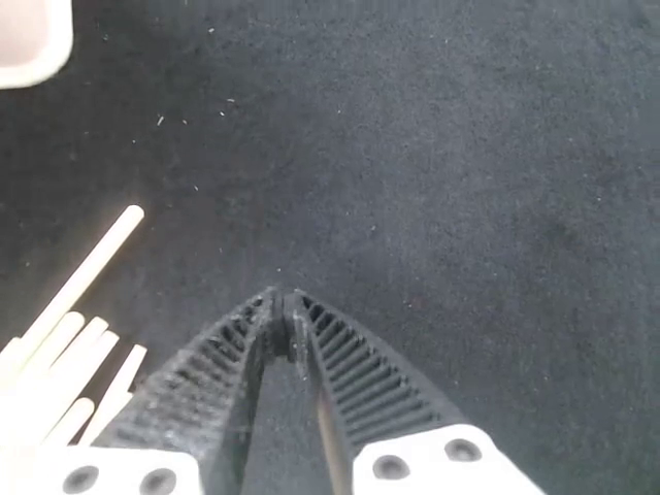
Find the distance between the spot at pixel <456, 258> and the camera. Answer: 159 mm
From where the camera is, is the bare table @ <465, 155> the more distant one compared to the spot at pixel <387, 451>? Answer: yes
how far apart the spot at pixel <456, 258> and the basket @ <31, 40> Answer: 167 mm
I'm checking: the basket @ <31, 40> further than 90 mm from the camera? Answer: yes
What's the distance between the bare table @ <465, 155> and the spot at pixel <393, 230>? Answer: 38 mm
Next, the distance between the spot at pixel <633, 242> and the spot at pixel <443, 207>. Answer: 66 mm
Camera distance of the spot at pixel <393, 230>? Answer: 160 mm
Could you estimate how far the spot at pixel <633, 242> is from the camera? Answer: 161 mm
